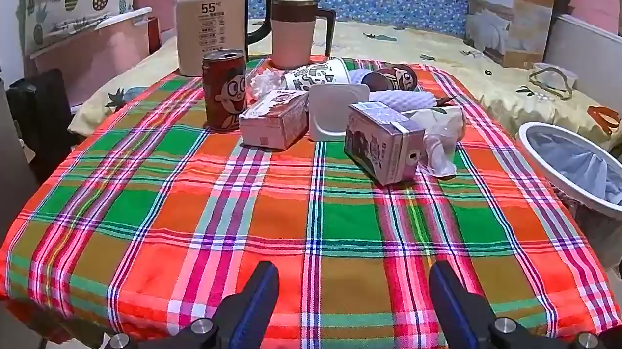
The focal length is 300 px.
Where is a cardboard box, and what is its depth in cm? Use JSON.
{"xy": [383, 141], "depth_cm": 24.5}
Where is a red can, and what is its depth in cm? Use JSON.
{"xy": [222, 68], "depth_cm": 27.7}
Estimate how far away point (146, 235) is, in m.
0.186
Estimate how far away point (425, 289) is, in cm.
18.3
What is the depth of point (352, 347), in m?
0.152
